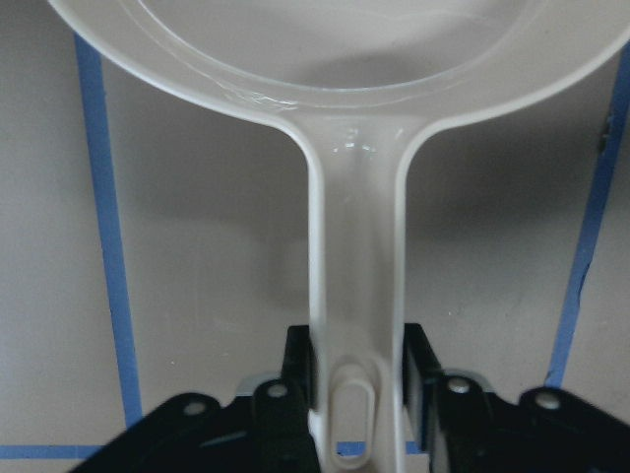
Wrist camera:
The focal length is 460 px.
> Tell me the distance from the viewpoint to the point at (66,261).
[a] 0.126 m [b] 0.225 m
b
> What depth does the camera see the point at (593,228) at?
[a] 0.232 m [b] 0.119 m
a
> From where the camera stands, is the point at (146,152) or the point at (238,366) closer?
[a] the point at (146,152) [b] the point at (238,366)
a
